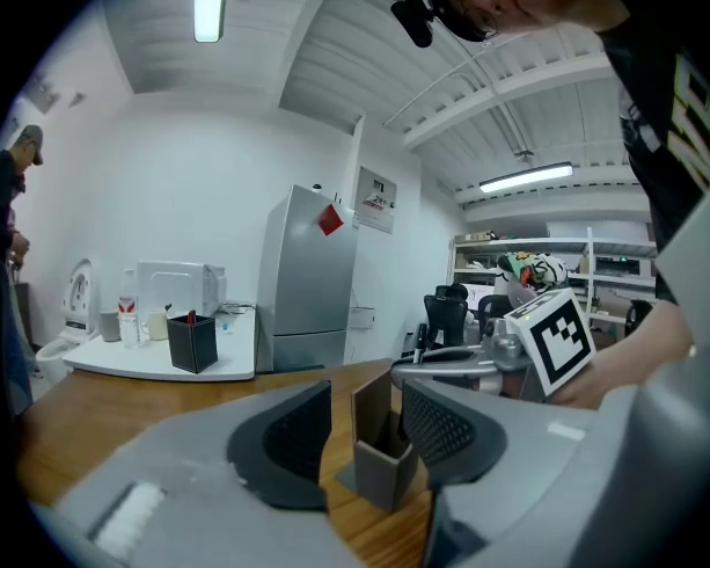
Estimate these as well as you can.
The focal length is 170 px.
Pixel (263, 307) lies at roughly 1.06 m from the camera.
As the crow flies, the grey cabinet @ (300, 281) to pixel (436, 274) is 2.10 m.
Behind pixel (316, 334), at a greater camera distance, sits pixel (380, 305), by 0.67 m.
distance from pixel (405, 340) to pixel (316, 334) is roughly 1.28 m
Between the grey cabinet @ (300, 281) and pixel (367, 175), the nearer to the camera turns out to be the grey cabinet @ (300, 281).
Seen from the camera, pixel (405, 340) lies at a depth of 1.94 m.
